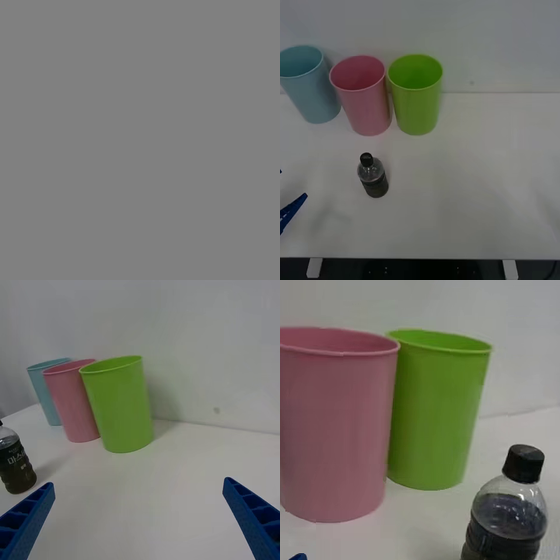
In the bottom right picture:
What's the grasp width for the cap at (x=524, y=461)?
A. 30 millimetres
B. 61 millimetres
A
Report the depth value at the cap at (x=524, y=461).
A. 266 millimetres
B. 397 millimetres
A
